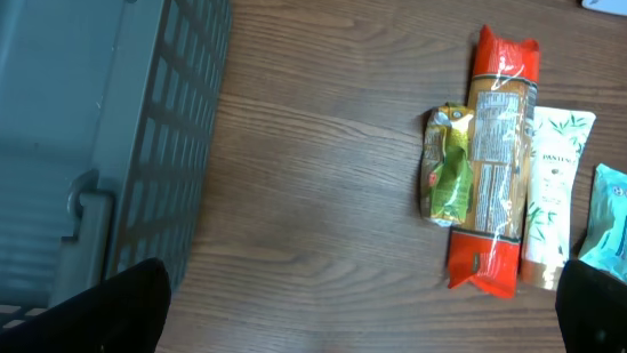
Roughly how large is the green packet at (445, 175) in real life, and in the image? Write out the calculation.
Real size ≈ 12.5 cm
Edge pixels: (445, 225), (447, 105)
Apparent size = √((447 − 445)² + (225 − 105)²) = 120 px
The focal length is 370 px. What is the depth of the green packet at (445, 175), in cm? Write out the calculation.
Distance from the camera = focal length × real size ÷ apparent size = 370 × 12.5 ÷ 120 = 38.5 cm
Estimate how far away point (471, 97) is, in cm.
44.1
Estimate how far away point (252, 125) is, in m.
0.428
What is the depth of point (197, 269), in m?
0.407
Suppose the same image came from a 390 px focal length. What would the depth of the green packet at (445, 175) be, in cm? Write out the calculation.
Distance from the camera = focal length × real size ÷ apparent size = 390 × 12.5 ÷ 120 = 40.6 cm
